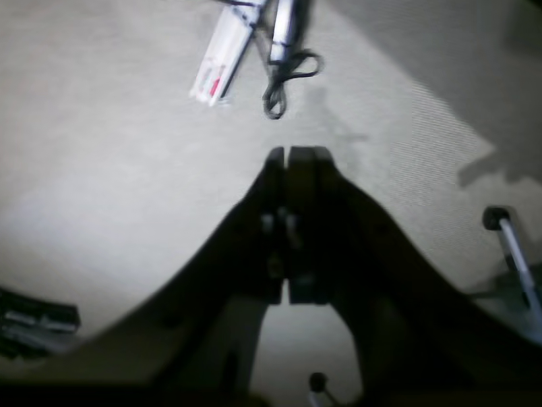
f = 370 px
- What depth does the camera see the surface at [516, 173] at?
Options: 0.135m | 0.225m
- 0.225m
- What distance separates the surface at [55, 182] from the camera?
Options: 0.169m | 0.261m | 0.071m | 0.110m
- 0.261m
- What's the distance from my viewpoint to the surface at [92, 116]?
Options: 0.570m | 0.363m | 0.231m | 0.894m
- 0.231m
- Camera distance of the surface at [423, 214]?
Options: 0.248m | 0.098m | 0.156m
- 0.248m
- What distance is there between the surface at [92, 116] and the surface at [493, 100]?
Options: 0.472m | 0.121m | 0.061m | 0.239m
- 0.239m
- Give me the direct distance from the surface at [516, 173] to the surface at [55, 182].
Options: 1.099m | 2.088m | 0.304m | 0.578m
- 0.304m
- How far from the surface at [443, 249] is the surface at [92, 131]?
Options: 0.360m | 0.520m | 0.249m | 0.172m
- 0.249m
